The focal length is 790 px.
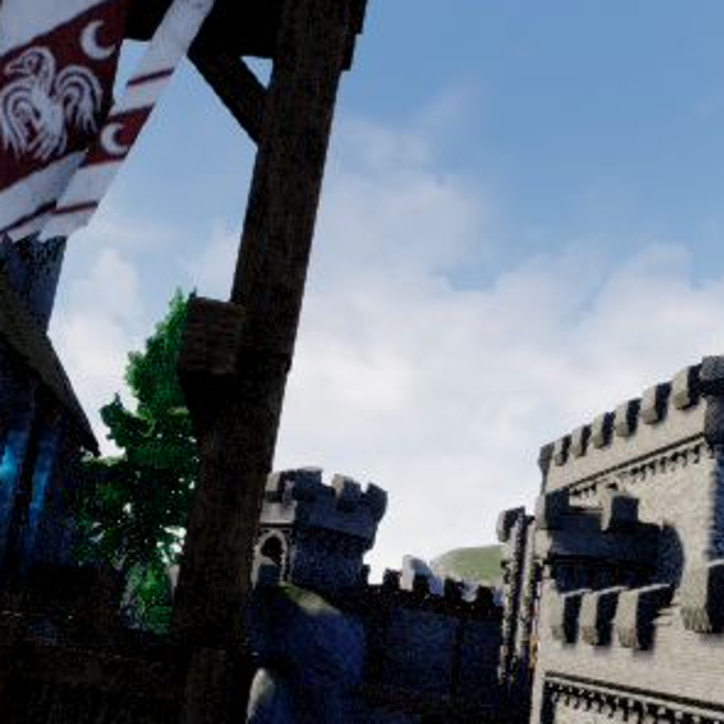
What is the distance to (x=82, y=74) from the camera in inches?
273

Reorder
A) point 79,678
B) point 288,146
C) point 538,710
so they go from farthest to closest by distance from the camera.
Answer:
point 538,710
point 288,146
point 79,678

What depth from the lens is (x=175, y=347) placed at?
2722 centimetres

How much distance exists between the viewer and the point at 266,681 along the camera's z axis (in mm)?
37964

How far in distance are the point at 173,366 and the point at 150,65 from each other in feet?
67.9

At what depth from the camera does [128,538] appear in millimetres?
24642

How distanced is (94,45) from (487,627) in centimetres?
4752

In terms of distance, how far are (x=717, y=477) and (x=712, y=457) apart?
0.96 meters

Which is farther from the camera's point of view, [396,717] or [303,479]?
[303,479]

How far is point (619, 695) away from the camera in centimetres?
2775

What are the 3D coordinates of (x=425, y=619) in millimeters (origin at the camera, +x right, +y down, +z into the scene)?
(3900, 16325, 48707)

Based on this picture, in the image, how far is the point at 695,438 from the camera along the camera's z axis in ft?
131

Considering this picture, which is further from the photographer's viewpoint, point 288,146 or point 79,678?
point 288,146

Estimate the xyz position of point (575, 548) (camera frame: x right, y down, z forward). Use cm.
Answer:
(1080, 994, 4213)

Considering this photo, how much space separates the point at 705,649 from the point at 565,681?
9960 millimetres

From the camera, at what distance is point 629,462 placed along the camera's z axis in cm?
4597

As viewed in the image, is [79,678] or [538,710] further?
[538,710]

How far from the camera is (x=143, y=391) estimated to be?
2711cm

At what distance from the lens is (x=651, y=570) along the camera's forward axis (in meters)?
41.1

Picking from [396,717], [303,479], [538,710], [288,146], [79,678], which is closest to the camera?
[79,678]

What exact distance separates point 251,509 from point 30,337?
2072 cm

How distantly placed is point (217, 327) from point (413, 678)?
48392mm

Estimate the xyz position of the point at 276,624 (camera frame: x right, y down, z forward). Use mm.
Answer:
(-4712, 14538, 41446)
